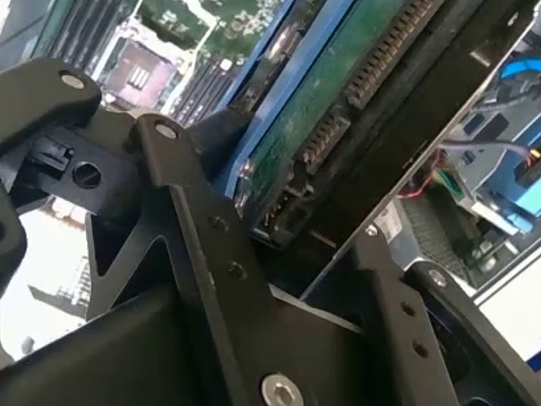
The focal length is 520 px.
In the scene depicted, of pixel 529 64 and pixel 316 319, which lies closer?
pixel 316 319

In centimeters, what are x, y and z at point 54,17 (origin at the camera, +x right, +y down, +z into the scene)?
(-18.8, -16.2, 43.8)

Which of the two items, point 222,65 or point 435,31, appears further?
point 222,65

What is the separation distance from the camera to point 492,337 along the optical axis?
0.346ft

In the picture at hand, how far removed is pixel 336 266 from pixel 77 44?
41.7 cm

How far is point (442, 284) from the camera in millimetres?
116

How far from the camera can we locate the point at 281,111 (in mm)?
121

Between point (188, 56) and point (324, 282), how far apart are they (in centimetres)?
38.3

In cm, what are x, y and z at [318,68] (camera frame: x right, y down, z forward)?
(1.0, -3.0, 11.3)

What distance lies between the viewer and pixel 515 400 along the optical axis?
9.4cm

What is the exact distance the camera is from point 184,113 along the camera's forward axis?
1.603 ft

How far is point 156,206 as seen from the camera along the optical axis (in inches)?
3.52

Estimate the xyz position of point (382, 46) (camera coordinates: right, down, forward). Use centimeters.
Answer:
(2.1, -2.9, 9.5)

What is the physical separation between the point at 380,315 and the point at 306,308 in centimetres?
1.3

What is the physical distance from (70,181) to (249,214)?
3.7 centimetres

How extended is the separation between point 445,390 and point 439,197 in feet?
1.422

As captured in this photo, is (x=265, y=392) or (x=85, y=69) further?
(x=85, y=69)

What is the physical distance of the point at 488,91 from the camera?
396 millimetres

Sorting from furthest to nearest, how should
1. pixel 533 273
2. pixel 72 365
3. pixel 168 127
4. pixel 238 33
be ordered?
pixel 238 33 > pixel 533 273 > pixel 168 127 > pixel 72 365

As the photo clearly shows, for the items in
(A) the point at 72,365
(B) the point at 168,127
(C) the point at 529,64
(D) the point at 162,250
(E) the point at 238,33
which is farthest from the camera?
(E) the point at 238,33

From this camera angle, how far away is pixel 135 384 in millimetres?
64

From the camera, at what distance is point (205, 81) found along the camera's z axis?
471 mm
